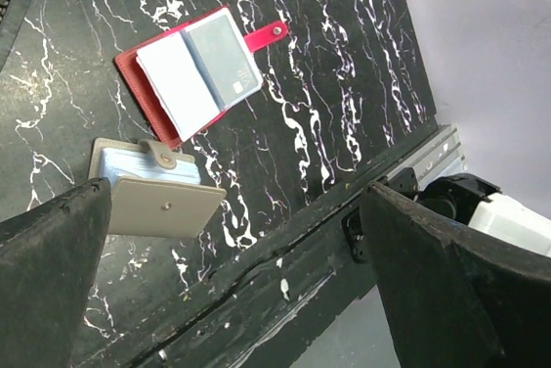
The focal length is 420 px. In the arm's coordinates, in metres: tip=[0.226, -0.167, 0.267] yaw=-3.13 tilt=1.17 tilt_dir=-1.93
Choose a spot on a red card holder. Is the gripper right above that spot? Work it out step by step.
Red card holder: pixel (273, 32)
Spot straight below the gripper: (36, 195)
Error right in the picture ≈ 0.243 m
Error up in the picture ≈ 0.193 m
Picture right, in the arm's axes = (cos(yaw), sin(yaw)) = (cos(-3.13), sin(-3.13)) = (-1.000, -0.012)
Picture up, in the arm's axes = (-sin(yaw), cos(yaw)) = (0.012, -1.000)
Move = error right × picture right + error up × picture up = 0.243 × (-1.000, -0.012) + 0.193 × (0.012, -1.000) = (-0.241, -0.196) m
New position = tip + move = (0.226, -0.167) + (-0.241, -0.196) = (-0.015, -0.363) m
Length of the move = √((-0.241)² + (-0.196)²) = 0.311 m
Lined up (within 0.02 m)? 0.311 ≥ 0.02, so no
